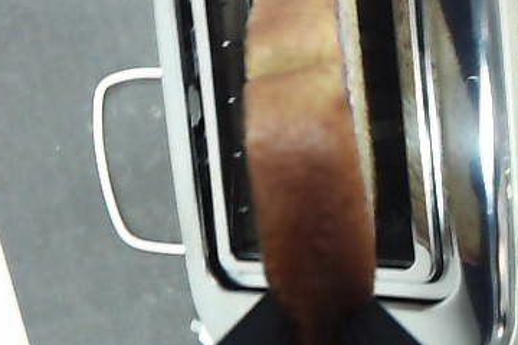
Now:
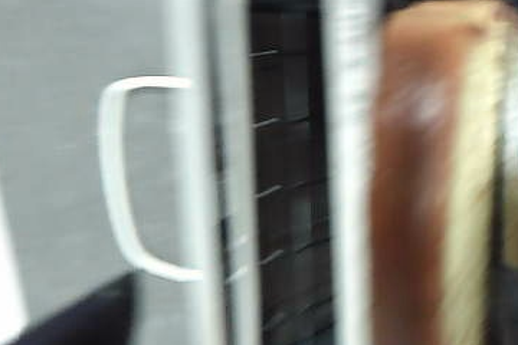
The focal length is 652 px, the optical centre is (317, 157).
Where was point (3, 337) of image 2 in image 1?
[1, 337]
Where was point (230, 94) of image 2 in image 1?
[196, 18]
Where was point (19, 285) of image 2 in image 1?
[14, 289]
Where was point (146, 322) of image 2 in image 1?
[137, 304]
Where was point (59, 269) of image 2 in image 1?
[53, 267]
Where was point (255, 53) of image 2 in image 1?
out of view
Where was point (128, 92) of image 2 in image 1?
[112, 90]
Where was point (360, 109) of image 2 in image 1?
hidden
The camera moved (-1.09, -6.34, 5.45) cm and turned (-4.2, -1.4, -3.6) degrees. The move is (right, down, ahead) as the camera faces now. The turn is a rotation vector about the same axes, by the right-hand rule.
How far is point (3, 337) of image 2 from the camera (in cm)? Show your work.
Same point in image 1: (1, 337)
Lens distortion: small
Corrected for the turn = (1, 337) rotated by (4.2, 1.4, 3.6) degrees = (16, 266)
Shift in y = 266 - 337 = -71 px
Pixels from centre = 266 - 157 = 109 px
Depth = (focal length * move down - pixels from centre * move ahead) / shift = (652 * (-6.34) - 109 * 5.45) / (-71) = (-4133.68 - 594.05) / (-71) = -4727.73 / (-71) = 66.6 cm
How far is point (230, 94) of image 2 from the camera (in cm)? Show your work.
Same point in image 1: (196, 18)
Lens distortion: small
Corrected for the turn = (196, 18) rotated by (4.2, 1.4, 3.6) degrees = (221, -39)
Shift in y = -39 - 94 = -133 px
Pixels from centre = -39 - 157 = -196 px
Depth = (focal length * move down - pixels from centre * move ahead) / shift = (652 * (-6.34) - (-196) * 5.45) / (-133) = (-4133.68 - (-1068.2)) / (-133) = -3065.48 / (-133) = 23.0 cm
